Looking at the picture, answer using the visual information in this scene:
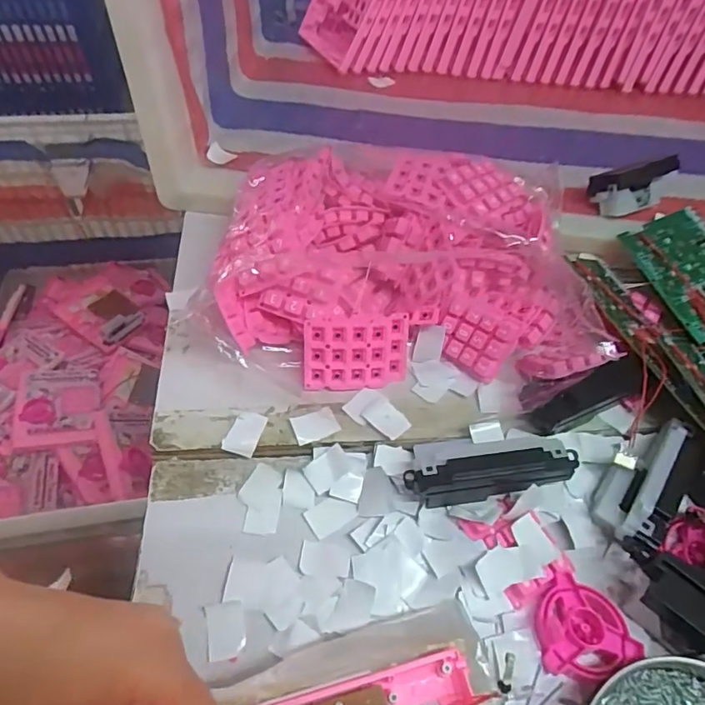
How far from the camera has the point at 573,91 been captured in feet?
2.067

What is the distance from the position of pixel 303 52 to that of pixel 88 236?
2.596ft

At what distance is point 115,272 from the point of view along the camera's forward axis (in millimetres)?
1264

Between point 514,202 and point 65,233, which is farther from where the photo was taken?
point 65,233

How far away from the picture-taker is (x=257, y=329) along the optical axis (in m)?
0.363

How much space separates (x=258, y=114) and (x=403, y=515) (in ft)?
1.508

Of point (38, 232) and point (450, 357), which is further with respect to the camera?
point (38, 232)

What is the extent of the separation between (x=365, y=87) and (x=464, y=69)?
136 millimetres

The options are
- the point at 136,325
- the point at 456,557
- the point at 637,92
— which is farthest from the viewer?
the point at 136,325

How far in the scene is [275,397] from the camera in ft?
1.168

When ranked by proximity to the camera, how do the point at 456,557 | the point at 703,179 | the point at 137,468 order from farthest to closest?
the point at 137,468 → the point at 703,179 → the point at 456,557

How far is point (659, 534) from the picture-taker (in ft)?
0.999

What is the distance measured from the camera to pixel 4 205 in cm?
107.7

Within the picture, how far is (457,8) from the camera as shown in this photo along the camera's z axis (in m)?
0.592

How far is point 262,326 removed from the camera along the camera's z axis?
36.4 centimetres

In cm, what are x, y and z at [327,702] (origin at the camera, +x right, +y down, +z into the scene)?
(-1.1, 16.1, 23.6)

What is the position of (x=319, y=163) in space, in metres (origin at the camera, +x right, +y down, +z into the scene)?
(-0.026, -0.149, 0.403)

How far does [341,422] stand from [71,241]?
113.4 centimetres

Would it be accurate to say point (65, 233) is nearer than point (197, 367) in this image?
No

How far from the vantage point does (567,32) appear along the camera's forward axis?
1.956 feet

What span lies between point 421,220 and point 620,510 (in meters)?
0.236

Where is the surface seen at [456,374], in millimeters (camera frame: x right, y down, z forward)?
(76, 16, 377)

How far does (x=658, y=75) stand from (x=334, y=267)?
53.6 cm
